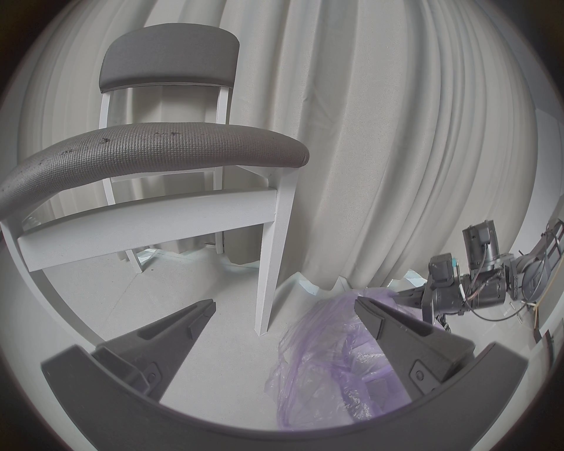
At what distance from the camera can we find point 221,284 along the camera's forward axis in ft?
1.532

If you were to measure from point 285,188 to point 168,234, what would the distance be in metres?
0.132

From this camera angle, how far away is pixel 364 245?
45.1cm

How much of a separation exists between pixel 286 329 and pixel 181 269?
0.418 metres

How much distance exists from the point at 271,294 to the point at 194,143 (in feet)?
0.869

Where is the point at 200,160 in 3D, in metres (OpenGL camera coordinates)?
(-0.056, 0.045, -0.092)

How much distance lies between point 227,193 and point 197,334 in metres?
0.126

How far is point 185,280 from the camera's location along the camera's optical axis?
451 mm

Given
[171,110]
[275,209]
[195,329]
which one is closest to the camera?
[195,329]

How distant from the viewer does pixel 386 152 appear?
0.928 feet

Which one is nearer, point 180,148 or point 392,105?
point 180,148

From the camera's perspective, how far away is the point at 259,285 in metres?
0.265

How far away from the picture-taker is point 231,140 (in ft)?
0.315

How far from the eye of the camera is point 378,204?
0.393 m

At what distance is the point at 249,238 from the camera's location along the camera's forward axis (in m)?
0.466

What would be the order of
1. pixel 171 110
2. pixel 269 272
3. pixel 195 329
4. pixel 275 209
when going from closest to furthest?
pixel 195 329
pixel 275 209
pixel 269 272
pixel 171 110

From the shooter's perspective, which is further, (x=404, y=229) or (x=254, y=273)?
(x=254, y=273)

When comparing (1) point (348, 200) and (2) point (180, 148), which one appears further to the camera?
(1) point (348, 200)

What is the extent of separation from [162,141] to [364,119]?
0.391 m

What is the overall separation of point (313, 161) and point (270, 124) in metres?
0.141

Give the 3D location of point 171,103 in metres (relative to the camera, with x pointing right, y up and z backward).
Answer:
(-0.329, 0.363, -0.307)

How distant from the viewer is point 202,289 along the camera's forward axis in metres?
0.438

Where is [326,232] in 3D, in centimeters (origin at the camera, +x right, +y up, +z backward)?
(13.1, -1.8, -43.4)
